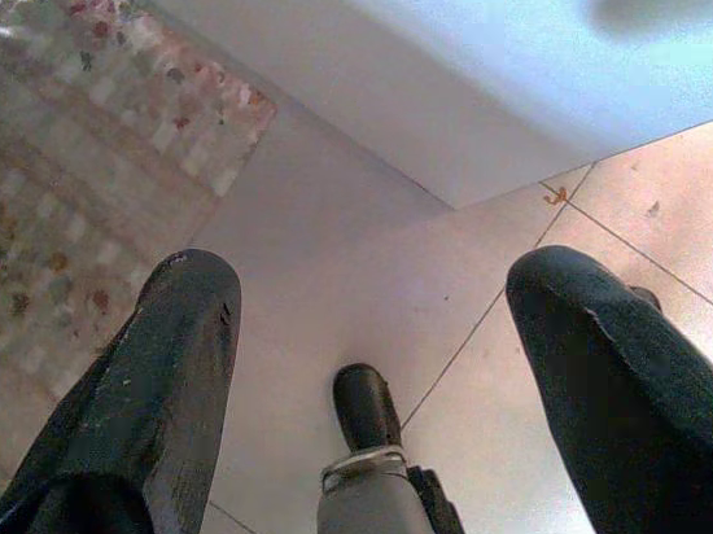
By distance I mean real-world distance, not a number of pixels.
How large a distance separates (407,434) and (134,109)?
524 mm

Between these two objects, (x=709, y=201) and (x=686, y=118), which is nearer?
(x=686, y=118)

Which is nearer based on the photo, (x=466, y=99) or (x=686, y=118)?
(x=686, y=118)

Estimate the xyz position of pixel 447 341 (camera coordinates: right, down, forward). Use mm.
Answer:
(111, 90, 656)

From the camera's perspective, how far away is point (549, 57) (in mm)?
187

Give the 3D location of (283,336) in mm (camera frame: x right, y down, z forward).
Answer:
(-91, 84, 658)

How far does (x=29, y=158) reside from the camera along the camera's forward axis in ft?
2.106

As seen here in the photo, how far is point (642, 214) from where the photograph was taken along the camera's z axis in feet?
2.115

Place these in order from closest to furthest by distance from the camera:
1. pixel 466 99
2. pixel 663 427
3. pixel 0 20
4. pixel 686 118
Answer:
pixel 663 427
pixel 686 118
pixel 466 99
pixel 0 20

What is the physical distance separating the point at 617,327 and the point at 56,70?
0.737 meters

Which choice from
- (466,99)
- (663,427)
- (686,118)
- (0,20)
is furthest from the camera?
(0,20)

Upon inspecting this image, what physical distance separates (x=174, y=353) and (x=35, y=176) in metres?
0.698

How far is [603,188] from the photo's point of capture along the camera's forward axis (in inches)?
25.28

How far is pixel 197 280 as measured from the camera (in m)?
0.086

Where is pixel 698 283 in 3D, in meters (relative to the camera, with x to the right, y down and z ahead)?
(0.413, 0.019, 0.652)

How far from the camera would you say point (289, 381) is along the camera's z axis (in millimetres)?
661

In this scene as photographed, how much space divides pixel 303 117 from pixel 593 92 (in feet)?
1.601

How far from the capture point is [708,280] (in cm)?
65.1

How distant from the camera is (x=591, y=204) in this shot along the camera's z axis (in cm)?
64.4

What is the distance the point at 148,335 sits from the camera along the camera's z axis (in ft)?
0.233

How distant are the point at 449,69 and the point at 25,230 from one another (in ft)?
2.008

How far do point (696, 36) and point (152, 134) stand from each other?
24.15 inches
